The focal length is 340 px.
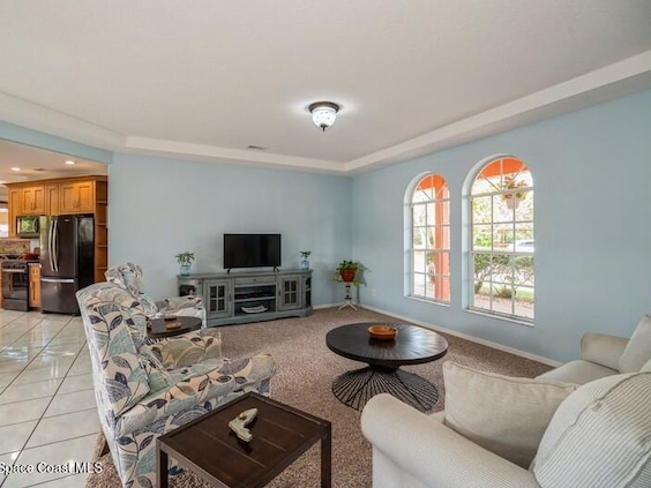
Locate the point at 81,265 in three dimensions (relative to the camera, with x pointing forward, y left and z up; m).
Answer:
(5.87, 4.31, -0.39)

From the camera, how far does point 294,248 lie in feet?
20.4

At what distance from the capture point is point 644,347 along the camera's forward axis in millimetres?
1841

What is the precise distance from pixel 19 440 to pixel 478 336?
180 inches

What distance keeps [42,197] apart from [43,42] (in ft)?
17.2

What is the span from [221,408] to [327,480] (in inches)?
22.2

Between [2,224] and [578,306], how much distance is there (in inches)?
484

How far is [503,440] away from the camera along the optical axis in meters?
1.11

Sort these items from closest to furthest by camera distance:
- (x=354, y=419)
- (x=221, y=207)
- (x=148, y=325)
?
(x=354, y=419) < (x=148, y=325) < (x=221, y=207)

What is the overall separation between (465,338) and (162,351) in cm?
368

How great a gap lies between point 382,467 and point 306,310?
445 centimetres

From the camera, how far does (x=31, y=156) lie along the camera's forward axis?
194 inches

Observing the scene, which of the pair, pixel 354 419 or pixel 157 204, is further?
pixel 157 204

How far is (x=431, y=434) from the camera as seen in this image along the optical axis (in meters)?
1.12

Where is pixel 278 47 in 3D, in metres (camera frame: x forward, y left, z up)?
(2.48, 0.35, 1.45)

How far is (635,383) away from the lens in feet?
2.93

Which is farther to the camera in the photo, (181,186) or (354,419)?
(181,186)

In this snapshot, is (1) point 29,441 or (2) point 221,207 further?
(2) point 221,207

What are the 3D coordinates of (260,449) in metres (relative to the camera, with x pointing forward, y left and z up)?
(1.29, 0.25, -0.79)

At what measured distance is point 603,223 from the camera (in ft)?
10.7

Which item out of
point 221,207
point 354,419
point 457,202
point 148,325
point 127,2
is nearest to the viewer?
point 127,2

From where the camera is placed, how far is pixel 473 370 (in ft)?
3.89

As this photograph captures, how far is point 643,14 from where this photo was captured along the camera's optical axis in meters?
2.17
